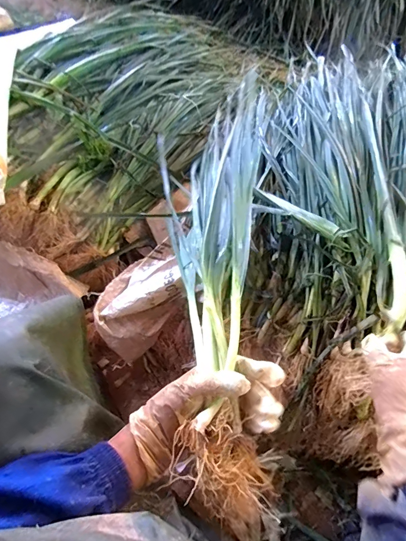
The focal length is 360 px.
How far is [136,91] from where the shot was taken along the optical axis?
919mm

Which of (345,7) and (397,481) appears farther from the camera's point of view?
(345,7)

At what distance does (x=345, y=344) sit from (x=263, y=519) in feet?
1.33

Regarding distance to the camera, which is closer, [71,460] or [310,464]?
[71,460]

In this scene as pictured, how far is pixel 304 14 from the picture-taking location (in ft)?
4.71

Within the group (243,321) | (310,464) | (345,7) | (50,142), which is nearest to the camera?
(243,321)

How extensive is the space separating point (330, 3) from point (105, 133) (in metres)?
1.19

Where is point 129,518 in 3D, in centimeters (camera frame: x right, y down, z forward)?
(-5.9, 20.0, 29.0)

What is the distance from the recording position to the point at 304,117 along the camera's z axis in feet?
2.52

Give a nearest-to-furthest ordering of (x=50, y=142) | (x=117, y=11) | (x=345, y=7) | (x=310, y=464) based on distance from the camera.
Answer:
(x=310, y=464) < (x=50, y=142) < (x=117, y=11) < (x=345, y=7)

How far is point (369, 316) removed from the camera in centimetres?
50.7

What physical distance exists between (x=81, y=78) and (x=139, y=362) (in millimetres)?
679

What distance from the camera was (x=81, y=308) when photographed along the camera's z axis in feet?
1.67

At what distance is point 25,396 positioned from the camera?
0.34 metres

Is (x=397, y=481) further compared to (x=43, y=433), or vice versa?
(x=43, y=433)

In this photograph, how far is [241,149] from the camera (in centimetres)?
78.9

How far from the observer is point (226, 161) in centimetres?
76.4

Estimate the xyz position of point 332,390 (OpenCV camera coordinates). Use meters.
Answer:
(0.179, 0.166, 0.503)

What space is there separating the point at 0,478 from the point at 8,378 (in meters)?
0.08

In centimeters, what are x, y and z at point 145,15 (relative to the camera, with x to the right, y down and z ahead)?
(-17.3, -76.2, 109.7)

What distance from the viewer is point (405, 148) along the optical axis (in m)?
0.64

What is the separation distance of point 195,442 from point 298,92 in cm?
82.4

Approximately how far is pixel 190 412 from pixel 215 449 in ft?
0.14
